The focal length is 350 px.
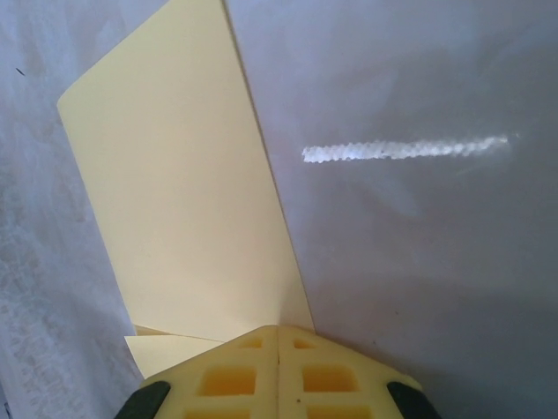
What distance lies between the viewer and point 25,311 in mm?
288

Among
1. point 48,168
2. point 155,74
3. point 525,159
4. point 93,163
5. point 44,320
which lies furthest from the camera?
point 44,320

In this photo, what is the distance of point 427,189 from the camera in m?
0.06

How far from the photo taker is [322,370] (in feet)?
0.23

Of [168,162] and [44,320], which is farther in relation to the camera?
[44,320]

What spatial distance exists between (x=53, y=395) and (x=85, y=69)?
0.993 feet

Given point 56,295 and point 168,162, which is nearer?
point 168,162

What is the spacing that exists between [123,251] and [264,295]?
77mm

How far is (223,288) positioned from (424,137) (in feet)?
0.24

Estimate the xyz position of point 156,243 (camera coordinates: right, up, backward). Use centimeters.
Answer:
(-4.4, -1.2, -12.4)

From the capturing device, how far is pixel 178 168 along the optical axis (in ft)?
0.34

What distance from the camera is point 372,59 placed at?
0.205 feet

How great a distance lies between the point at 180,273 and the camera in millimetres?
119

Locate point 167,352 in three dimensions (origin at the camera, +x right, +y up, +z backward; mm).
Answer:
(-45, -58, -139)

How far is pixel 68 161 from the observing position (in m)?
0.15

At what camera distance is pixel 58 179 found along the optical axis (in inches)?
6.59

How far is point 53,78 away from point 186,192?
0.09m
